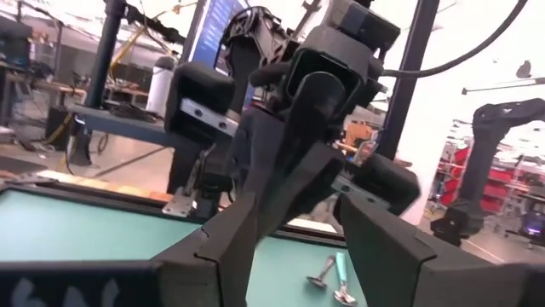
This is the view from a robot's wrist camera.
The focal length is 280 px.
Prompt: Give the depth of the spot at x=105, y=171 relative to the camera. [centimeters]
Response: 329.7 centimeters

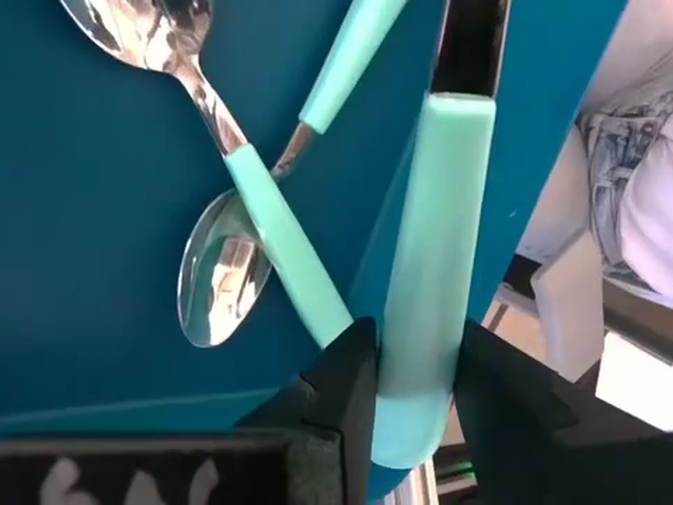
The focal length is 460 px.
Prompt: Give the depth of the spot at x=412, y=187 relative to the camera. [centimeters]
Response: 8.6 centimeters

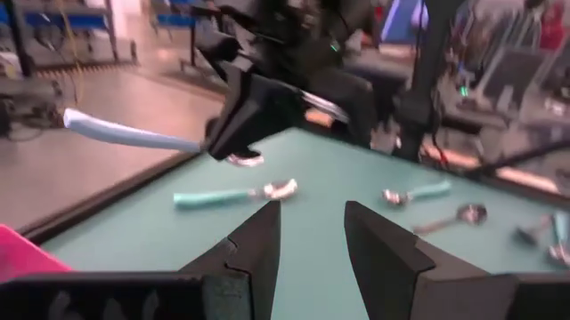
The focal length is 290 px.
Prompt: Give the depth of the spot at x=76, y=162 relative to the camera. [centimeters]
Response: 193.2 centimeters

